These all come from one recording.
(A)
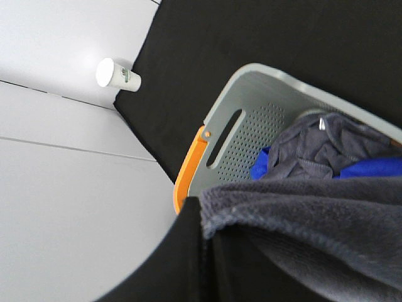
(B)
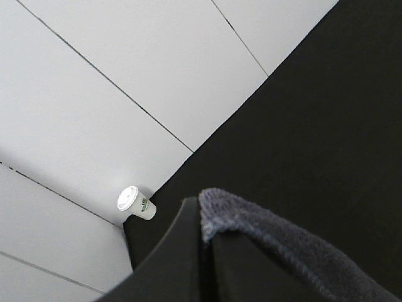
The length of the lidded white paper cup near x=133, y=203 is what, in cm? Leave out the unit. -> 14.2
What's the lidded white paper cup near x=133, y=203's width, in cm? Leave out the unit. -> 7.8
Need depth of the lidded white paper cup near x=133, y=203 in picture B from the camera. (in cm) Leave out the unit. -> 104.5
